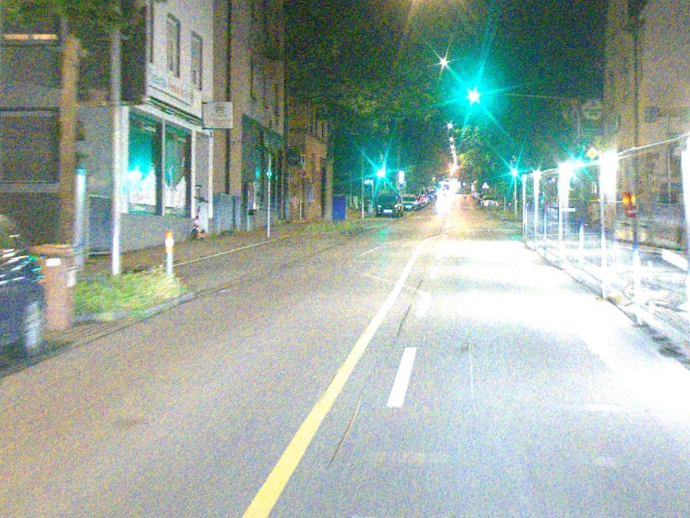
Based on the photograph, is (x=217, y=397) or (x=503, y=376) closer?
(x=217, y=397)

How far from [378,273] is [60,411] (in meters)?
13.9

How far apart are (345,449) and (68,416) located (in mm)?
2558

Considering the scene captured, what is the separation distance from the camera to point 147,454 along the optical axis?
730 centimetres

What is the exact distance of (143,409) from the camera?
8.83 metres

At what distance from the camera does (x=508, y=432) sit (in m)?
7.72

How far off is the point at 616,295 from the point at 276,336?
21.8ft

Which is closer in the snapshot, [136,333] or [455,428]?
[455,428]

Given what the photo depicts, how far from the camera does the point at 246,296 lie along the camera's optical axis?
18270 mm

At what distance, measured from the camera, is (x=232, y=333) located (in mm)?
13397

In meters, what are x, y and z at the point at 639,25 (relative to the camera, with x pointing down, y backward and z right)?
(-8.18, -42.14, 10.81)

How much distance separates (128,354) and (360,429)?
181 inches

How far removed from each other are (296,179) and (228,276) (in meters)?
44.7

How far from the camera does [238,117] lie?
147ft

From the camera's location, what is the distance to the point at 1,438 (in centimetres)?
804

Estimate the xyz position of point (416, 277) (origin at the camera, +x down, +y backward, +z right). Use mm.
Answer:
(319, -21109, 1284)

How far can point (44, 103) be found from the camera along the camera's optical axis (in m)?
29.4

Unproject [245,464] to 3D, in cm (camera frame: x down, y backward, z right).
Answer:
(113, -701, -57)

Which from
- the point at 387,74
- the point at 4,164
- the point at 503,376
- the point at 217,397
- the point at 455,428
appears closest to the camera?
the point at 455,428

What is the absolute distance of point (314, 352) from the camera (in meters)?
11.6

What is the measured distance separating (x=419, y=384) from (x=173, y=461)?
2990mm

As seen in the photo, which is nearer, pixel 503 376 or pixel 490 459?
pixel 490 459

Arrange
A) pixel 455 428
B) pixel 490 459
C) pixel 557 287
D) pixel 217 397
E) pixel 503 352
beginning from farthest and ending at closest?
1. pixel 557 287
2. pixel 503 352
3. pixel 217 397
4. pixel 455 428
5. pixel 490 459
